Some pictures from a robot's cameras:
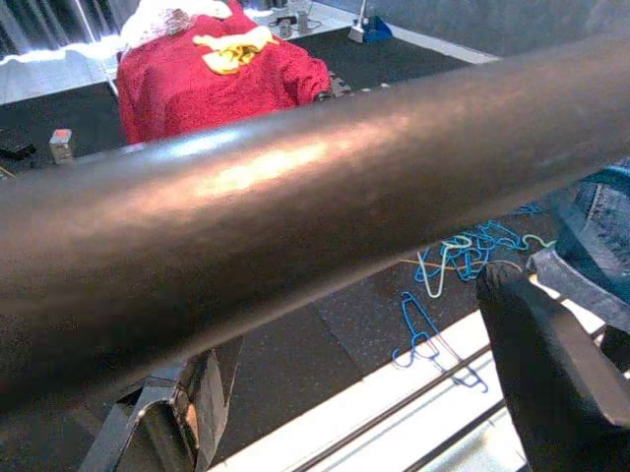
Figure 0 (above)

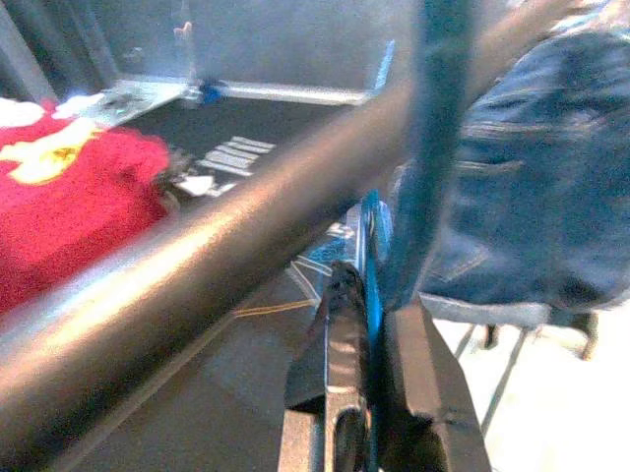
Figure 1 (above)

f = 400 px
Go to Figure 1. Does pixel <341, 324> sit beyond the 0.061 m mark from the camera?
Yes.
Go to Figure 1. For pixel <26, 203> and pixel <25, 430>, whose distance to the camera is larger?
pixel <26, 203>
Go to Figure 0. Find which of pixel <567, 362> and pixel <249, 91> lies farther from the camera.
pixel <249, 91>
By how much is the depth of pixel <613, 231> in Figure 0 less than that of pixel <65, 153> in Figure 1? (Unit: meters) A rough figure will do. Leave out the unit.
0.78
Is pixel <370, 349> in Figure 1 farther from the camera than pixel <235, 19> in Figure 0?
No.
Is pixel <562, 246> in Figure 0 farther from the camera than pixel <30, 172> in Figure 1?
No.
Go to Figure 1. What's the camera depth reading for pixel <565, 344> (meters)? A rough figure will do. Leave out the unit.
1.05
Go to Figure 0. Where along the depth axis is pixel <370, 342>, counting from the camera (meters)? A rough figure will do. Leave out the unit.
1.08
